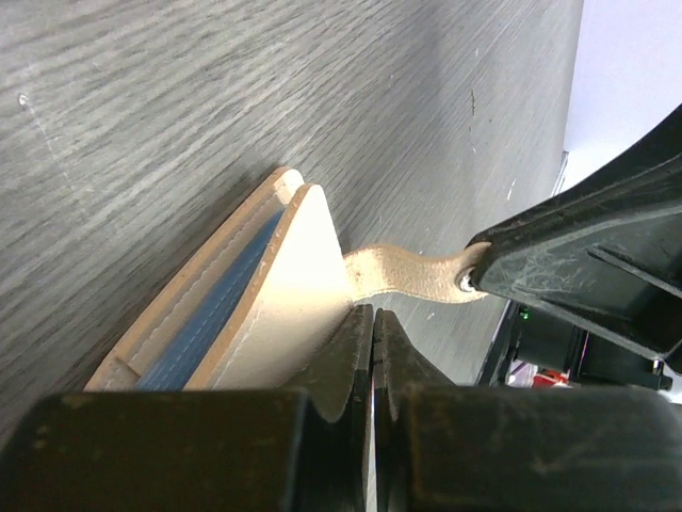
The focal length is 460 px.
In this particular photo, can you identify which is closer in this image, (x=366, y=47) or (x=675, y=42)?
(x=366, y=47)

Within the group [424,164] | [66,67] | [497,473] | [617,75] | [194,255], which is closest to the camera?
[497,473]

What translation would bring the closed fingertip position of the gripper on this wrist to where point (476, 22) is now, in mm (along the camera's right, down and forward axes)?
(55, -129, 64)

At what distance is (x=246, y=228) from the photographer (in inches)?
4.29

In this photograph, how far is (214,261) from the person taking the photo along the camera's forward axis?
10.2cm

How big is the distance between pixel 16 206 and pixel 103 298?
0.84 inches

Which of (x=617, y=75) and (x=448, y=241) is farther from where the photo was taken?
(x=617, y=75)

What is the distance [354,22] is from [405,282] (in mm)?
77

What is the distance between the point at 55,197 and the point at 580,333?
48.1cm

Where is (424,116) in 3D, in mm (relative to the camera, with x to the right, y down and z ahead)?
(34, -57, 186)

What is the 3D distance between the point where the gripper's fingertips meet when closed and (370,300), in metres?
0.032

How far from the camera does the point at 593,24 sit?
51.3 centimetres

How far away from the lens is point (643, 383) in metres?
0.391

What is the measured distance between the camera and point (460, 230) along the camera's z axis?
26.6cm

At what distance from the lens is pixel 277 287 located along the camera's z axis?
0.097 meters

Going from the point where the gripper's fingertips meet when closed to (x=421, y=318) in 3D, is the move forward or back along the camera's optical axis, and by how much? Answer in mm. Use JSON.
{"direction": "forward", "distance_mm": 89}

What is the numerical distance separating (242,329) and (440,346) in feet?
0.704

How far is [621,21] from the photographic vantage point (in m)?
0.498

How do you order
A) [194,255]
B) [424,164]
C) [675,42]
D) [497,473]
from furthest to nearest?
[675,42] → [424,164] → [194,255] → [497,473]

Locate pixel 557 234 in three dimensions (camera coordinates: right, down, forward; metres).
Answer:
(0.062, -0.006, 0.126)

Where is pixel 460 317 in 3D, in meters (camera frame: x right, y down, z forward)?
(0.082, 0.042, 0.309)

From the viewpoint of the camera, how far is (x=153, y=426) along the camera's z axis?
3.4 centimetres

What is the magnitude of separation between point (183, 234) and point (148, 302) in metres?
0.015

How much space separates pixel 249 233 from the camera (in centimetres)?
11.0

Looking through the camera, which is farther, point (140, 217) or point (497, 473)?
point (140, 217)

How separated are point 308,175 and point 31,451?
0.335ft

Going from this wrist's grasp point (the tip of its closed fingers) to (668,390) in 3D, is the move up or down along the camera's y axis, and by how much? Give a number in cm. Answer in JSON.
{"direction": "down", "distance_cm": 10.1}
